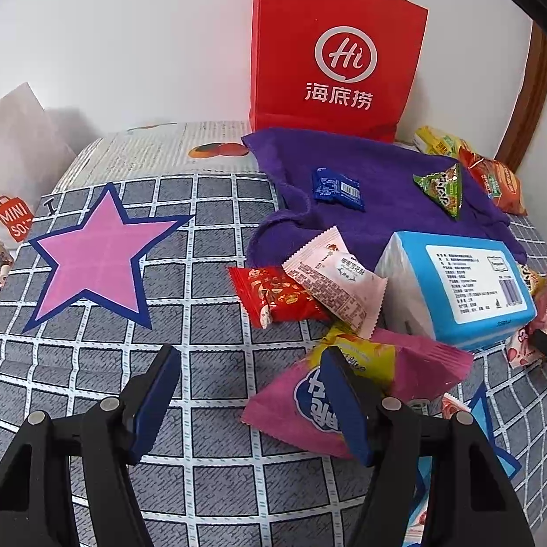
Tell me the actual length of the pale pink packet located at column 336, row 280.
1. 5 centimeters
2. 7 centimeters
2
